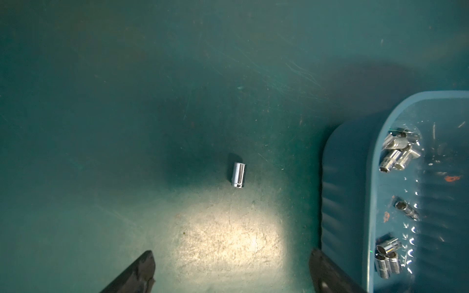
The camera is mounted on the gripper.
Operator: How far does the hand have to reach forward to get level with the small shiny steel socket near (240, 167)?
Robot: 63 millimetres
